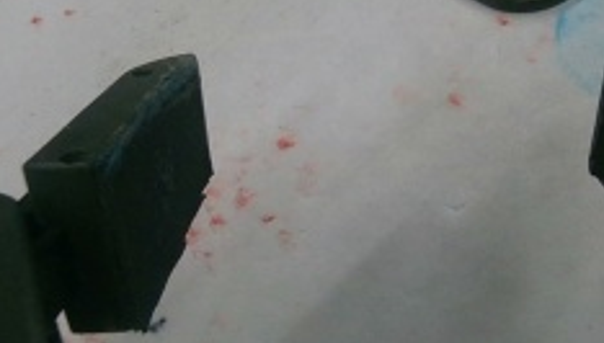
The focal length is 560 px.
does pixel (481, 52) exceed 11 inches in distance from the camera no
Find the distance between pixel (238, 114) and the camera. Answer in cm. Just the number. 15.9
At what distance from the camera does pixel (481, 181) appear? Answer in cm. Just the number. 13.0
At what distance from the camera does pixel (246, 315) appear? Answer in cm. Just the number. 13.2
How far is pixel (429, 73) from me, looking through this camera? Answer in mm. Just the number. 147
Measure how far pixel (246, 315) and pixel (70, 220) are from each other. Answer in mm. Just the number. 62
